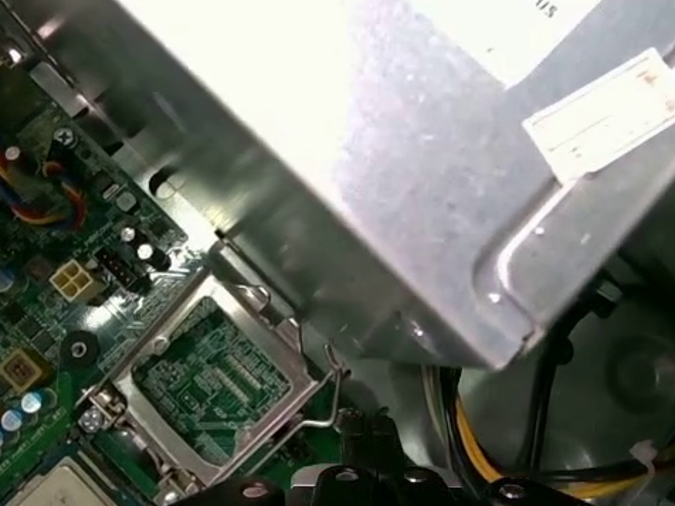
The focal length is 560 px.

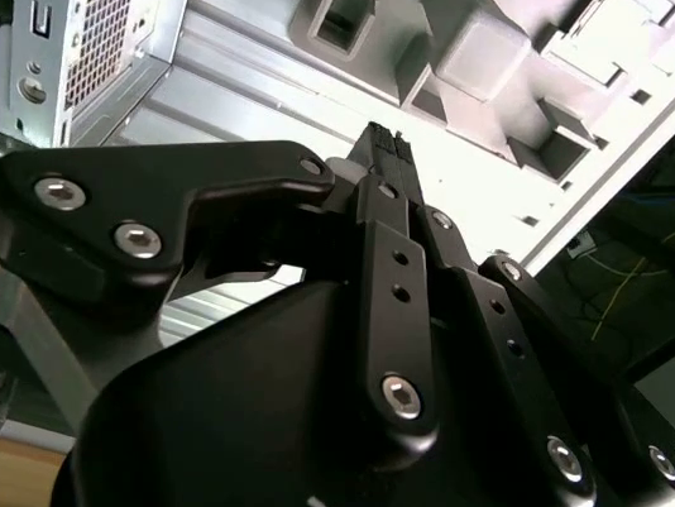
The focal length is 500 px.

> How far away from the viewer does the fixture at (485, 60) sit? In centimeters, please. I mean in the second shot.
Roughly 18.8 cm.
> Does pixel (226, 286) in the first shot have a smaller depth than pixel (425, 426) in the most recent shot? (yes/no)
No.
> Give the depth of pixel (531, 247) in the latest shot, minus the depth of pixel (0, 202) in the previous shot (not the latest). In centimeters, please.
25.1 cm.
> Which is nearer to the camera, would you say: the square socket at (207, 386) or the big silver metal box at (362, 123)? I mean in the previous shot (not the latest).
The big silver metal box.
